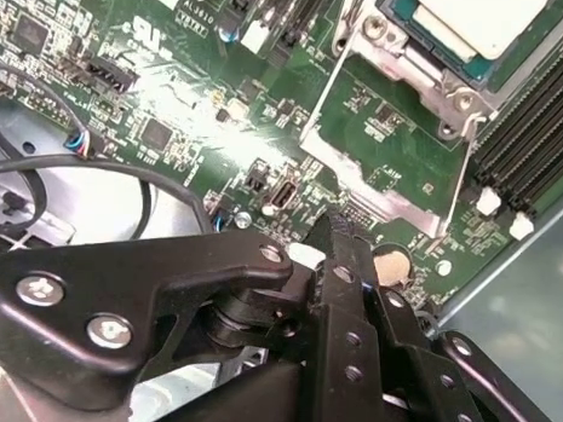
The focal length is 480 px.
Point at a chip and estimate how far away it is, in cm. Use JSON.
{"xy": [29, 36], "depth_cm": 18.6}
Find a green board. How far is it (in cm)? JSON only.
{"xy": [193, 73], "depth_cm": 19.2}
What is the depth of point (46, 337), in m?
0.063
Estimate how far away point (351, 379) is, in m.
0.083
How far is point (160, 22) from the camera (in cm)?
18.2
